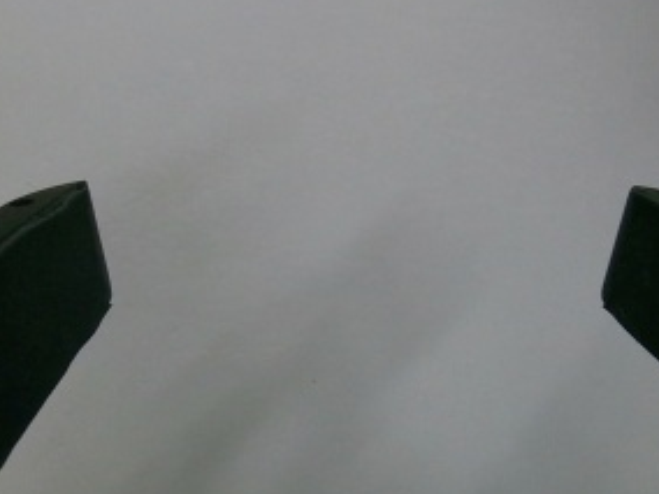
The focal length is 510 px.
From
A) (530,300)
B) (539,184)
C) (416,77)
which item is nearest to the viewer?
(530,300)

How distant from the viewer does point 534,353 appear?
0.566 feet

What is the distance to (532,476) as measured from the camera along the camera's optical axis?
154 mm

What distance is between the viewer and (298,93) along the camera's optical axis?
215 mm

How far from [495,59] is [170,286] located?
17.7cm

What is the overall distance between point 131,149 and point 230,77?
5.4 cm

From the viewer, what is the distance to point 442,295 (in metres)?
0.18

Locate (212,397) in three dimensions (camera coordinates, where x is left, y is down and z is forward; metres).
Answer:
(0.037, 0.047, 0.157)

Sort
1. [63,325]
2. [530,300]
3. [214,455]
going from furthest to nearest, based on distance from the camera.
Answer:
[530,300] → [214,455] → [63,325]

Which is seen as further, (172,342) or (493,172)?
(493,172)

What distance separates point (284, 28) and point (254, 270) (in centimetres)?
12.2

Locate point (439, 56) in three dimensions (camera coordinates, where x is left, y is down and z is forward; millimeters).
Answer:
(-51, -88, 233)

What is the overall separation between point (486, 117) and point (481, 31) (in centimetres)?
5.3

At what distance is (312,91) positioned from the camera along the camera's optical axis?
217 millimetres

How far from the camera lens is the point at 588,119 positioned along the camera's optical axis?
0.22 meters

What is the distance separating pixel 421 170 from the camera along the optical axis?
0.666 ft

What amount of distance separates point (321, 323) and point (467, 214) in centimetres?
7.3

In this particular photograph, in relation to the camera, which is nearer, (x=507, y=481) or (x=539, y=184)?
(x=507, y=481)

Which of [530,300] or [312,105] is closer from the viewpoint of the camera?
[530,300]

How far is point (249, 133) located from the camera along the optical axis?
204 millimetres

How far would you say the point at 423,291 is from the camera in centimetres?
17.9

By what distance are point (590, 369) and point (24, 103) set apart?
23.6 centimetres

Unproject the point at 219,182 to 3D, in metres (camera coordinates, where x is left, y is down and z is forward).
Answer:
(0.042, -0.025, 0.192)
